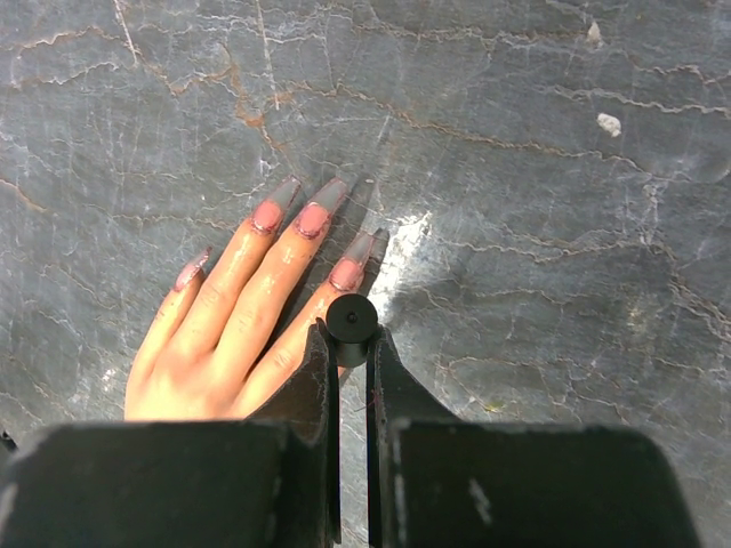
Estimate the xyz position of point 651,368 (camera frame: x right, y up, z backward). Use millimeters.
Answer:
(90, -29, -137)

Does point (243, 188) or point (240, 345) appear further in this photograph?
point (243, 188)

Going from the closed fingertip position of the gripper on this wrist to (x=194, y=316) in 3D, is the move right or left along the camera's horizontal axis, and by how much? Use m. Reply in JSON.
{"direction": "left", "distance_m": 0.068}

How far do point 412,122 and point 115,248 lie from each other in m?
0.179

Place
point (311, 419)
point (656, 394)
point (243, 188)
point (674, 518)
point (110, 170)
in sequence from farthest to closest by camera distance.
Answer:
point (110, 170) > point (243, 188) > point (656, 394) > point (311, 419) > point (674, 518)

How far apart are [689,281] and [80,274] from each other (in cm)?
29.4

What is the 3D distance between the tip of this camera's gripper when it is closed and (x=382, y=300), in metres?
0.030

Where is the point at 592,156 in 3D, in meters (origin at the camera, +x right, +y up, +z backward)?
(0.071, 0.036, -0.136)

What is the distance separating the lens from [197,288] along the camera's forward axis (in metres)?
0.198

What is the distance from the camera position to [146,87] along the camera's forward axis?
8.51 inches

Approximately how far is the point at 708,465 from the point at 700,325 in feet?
0.142

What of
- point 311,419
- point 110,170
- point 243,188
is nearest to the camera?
point 311,419

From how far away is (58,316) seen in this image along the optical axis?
277mm

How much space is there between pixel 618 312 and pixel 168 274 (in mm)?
201

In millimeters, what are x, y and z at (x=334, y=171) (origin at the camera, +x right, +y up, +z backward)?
(-12, 41, -177)

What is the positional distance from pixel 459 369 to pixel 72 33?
0.260 meters

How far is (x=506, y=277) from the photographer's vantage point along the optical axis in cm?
15.3

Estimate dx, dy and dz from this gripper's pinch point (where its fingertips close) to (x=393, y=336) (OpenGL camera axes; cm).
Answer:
(1.4, -0.3, -2.6)

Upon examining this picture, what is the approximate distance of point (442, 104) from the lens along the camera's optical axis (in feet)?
0.506

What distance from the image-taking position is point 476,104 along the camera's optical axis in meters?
0.149

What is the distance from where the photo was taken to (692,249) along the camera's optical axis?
128 millimetres

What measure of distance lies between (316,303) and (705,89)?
13.7 cm

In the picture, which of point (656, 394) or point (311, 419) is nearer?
point (311, 419)

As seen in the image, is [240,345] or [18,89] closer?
[240,345]

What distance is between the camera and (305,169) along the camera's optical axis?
18.3cm

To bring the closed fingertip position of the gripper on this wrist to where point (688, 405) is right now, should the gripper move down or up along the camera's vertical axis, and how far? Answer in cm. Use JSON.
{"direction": "down", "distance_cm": 1.9}

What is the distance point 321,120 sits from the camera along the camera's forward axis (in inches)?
6.94
